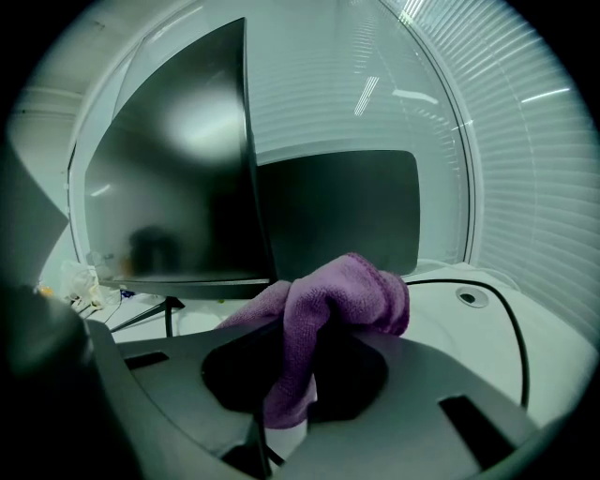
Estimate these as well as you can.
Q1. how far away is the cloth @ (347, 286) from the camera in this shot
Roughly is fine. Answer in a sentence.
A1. The z-distance from the camera to the cloth @ (347, 286) is 78 mm.

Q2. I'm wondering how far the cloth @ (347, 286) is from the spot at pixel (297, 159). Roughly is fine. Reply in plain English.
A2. Straight-line distance, the spot at pixel (297, 159) to the cloth @ (347, 286): 215 mm.

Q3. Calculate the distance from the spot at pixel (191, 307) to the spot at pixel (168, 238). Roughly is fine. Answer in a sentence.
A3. A straight line from the spot at pixel (191, 307) to the spot at pixel (168, 238) would be 242 mm long.

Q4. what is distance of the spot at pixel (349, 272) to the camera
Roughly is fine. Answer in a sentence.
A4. In camera coordinates, the spot at pixel (349, 272) has a depth of 84 mm.

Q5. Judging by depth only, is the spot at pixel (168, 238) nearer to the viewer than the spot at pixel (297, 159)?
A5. Yes

